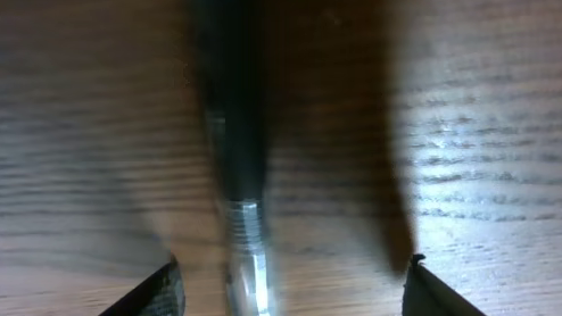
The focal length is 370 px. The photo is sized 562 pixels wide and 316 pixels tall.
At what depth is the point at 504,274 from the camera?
9.9cm

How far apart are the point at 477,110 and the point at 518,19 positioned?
0.059 feet

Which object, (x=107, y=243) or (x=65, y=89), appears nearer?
(x=65, y=89)

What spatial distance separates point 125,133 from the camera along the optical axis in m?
0.077

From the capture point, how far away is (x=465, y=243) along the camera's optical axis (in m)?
0.093

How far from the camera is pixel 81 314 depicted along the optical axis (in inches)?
4.39

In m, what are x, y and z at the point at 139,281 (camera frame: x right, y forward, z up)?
(-0.039, 0.103, -0.034)

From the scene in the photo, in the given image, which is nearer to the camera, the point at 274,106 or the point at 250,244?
the point at 274,106

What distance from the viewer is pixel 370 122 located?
0.074 meters

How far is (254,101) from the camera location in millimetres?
72

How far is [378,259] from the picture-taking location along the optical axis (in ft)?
0.317

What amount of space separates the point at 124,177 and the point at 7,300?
6.2 cm

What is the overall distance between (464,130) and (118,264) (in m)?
0.091

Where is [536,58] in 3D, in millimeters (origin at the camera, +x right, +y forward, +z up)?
(48, 67, 19)

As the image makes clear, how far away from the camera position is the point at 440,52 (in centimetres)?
6.7

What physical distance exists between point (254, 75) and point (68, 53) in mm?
34

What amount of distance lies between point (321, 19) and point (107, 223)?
69 mm

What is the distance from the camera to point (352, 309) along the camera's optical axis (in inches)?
4.29

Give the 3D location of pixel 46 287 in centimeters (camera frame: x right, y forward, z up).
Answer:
(-6.5, 10.5, -3.6)

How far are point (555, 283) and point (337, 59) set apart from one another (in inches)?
3.63

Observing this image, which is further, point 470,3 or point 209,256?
point 209,256
